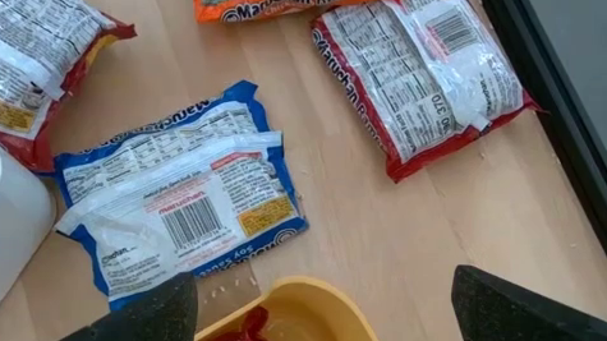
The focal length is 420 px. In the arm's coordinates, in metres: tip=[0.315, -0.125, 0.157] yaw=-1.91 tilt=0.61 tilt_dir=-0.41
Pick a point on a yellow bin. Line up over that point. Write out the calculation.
Yellow bin: at (317, 326)
Spot straight below the gripper: (289, 311)
Error right in the image: about 0.018 m
Error up in the image: about -0.009 m
Image right, in the arm's axes = (cos(yaw), sin(yaw)) = (cos(-1.91), sin(-1.91)) = (-0.333, -0.943)
Image up, in the arm's axes = (-sin(yaw), cos(yaw)) = (0.943, -0.333)
Move = error right * image right + error up * image up = 0.018 * (-0.333, -0.943) + (-0.009) * (0.943, -0.333) = (-0.014, -0.014) m
New position = tip + move = (0.315, -0.125) + (-0.014, -0.014) = (0.301, -0.139) m
Length of the move = sqrt((-0.014)^2 + (-0.014)^2) = 0.01980 m
Lined up before moving (within 0.02 m)? 0.01980 < 0.02, so yes
